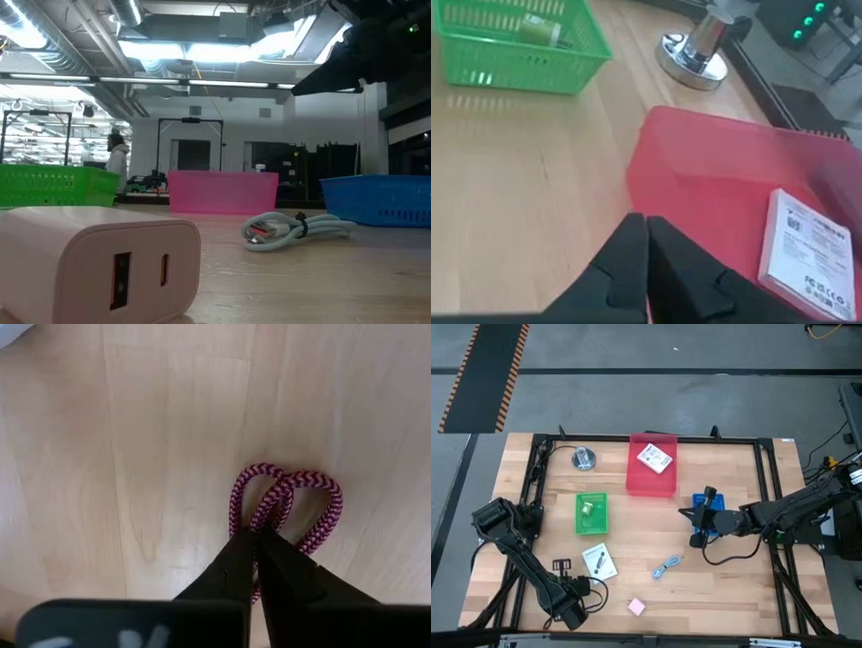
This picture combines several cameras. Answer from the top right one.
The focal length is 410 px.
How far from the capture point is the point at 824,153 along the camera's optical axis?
0.448 m

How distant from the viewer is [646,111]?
1.463ft

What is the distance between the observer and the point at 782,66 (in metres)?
3.122

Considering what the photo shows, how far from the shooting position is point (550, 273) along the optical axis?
27.1cm

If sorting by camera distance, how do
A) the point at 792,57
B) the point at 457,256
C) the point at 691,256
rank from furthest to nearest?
the point at 792,57
the point at 457,256
the point at 691,256

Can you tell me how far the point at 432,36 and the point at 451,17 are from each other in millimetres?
29

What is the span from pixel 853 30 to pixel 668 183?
3.598 meters

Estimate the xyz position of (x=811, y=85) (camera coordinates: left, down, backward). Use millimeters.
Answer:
(-1192, -550, -3088)

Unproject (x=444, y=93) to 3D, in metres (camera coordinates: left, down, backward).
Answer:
(0.171, -0.058, -0.334)

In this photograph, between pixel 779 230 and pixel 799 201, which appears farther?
pixel 799 201

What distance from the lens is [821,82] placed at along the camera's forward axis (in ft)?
10.567

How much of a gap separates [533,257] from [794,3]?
3.645 metres

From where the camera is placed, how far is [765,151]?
420 millimetres

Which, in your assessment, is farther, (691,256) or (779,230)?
(779,230)

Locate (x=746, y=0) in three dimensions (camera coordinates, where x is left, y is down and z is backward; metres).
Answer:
(-0.878, -1.433, -3.754)

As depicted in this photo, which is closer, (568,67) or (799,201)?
(568,67)

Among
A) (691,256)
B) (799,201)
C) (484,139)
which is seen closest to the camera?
(691,256)

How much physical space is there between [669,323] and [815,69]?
362.3 centimetres

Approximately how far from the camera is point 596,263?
0.074 meters

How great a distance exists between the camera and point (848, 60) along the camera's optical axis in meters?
3.255

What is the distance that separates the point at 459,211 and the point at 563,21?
0.822 ft

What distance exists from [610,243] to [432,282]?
0.198 metres

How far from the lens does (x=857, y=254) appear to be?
0.430 meters
